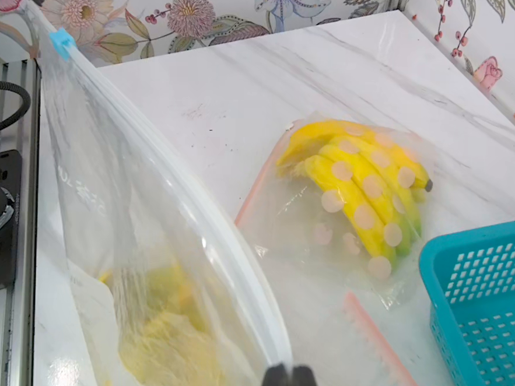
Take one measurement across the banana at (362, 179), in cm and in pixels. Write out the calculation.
Physical size ≈ 14.4 cm
Endpoints: (332, 139), (411, 244)
Size in pixels = √((411 − 332)² + (244 − 139)²) = 131 px
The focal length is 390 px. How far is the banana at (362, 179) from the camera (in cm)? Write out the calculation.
Depth = focal length × physical size / size in pixels = 390 × 14.4 / 131 = 42.9 cm
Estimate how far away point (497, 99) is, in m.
0.67
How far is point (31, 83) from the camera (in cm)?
66.2
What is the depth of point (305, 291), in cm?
44.5
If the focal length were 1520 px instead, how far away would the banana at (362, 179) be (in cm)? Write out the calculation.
Depth = focal length × physical size / size in pixels = 1520 × 14.4 / 131 = 167.1 cm
